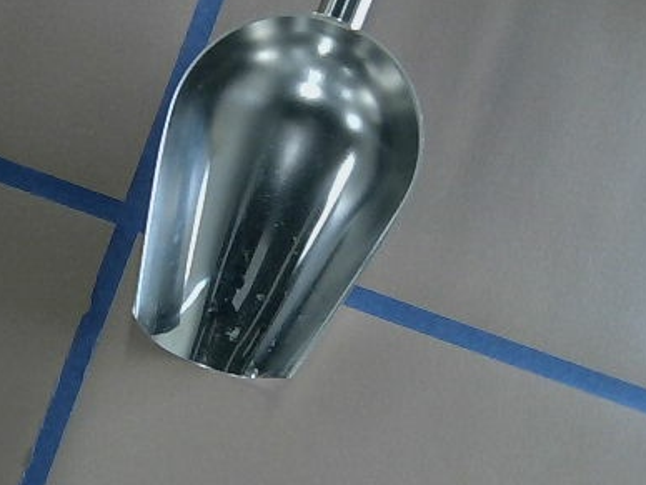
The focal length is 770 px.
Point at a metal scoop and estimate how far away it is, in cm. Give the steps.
Location: (280, 204)
Edges: (183, 78), (419, 129)
Apparent span = √((419 − 183)² + (129 − 78)²) = 241 px
Physical span ≈ 9.0 cm
Depth = focal length × physical span / apparent span = 770 × 9.0 / 241 = 28.8 cm
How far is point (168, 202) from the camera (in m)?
0.298
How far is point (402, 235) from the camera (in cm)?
32.7
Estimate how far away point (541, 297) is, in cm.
32.9
